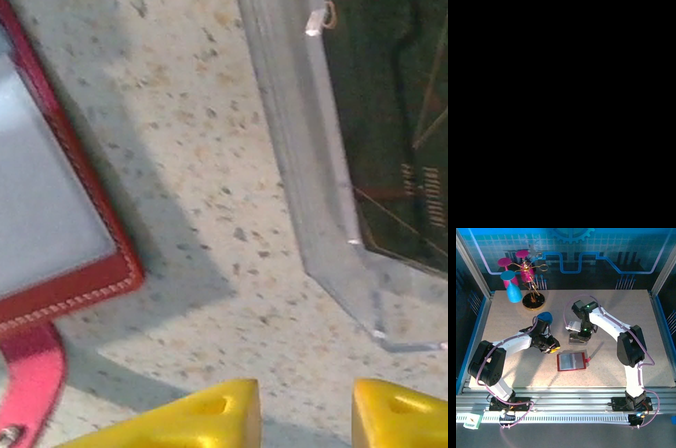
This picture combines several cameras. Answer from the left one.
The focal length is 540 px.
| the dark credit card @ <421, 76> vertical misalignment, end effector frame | Up: 5 cm. |
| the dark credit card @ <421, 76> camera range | 11 cm. |
